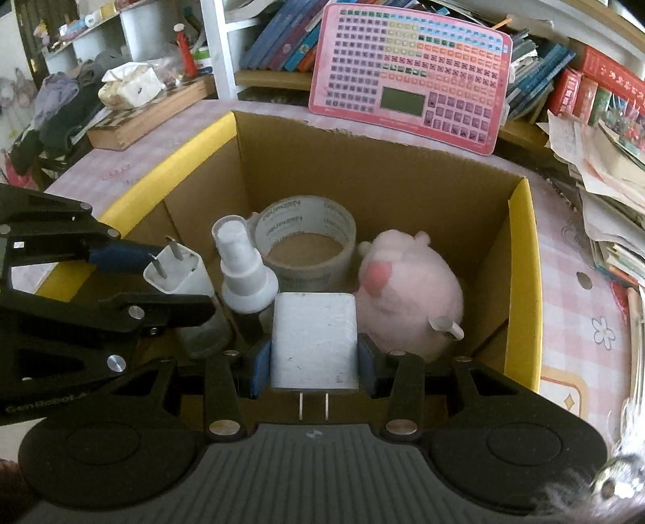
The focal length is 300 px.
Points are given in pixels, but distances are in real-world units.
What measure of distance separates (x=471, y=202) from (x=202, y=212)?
213 millimetres

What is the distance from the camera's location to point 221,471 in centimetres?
4.1

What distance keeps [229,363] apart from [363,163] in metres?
0.174

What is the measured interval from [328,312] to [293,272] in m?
0.084

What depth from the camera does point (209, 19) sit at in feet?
1.357

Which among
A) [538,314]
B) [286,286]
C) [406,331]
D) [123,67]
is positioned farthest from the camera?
[123,67]

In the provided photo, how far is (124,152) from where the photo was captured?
0.454 metres

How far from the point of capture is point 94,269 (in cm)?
15.1

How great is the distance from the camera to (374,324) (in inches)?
6.83

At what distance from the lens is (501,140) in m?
0.404

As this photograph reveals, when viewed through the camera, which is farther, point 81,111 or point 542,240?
point 81,111

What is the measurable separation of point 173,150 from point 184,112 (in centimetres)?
18.1

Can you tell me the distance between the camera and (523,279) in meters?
0.123

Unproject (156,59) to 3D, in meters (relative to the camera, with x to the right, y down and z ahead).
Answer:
(-0.371, -0.498, 0.519)

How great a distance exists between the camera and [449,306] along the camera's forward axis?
6.22 inches

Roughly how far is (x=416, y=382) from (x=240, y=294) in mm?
107

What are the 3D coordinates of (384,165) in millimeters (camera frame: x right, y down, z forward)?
(53, -75, 206)

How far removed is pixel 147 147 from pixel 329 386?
0.523m

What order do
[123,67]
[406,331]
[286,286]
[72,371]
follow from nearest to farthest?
1. [72,371]
2. [406,331]
3. [286,286]
4. [123,67]

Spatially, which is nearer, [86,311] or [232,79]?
[86,311]

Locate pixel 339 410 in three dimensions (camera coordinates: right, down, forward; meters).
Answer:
(0.017, 0.087, 0.170)

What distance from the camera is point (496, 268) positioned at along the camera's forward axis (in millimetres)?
173

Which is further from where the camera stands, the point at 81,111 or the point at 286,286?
the point at 81,111
